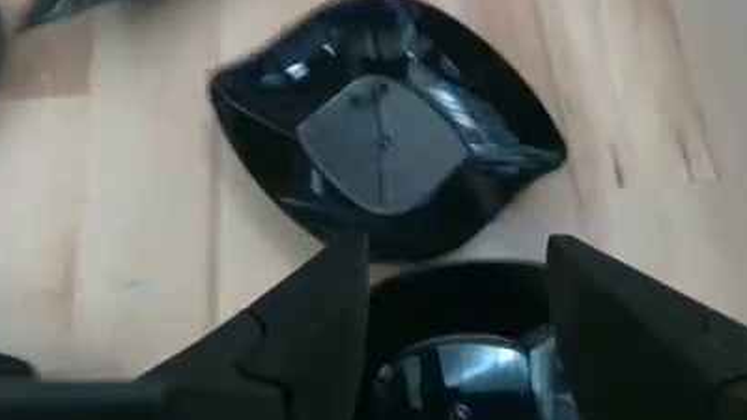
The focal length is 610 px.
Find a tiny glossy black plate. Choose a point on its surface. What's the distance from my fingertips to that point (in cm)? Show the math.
Where the fingertips would meet: at (461, 258), depth ≈ 10.9 cm
Tiny glossy black plate: at (389, 126), depth ≈ 18.9 cm
Ahead = object depth - fingertip depth = 18.9 - 10.9 = 8.0 cm
Right of the fingertips ≈ -1.4 cm
Down from the fingertips ≈ -2.7 cm
Total distance = sqrt(ahead^2 + right^2 + down^2) = sqrt(8.0^2 + (-1.4)^2 + (-2.7)^2) = 8.6 cm
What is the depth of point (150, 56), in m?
0.215
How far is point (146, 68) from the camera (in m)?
0.214
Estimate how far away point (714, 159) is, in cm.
21.8
